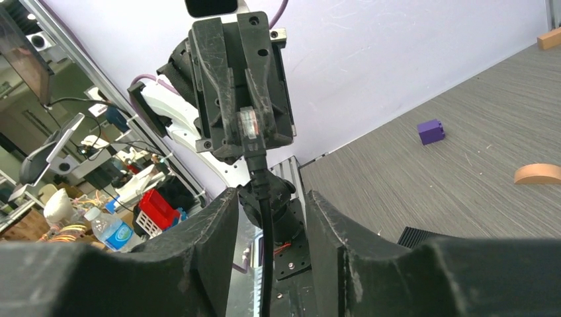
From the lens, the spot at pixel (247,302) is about 489mm away.
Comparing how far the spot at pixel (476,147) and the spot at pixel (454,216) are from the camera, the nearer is the spot at pixel (454,216).
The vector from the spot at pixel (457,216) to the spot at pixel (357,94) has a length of 434mm.
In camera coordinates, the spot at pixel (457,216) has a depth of 410mm.
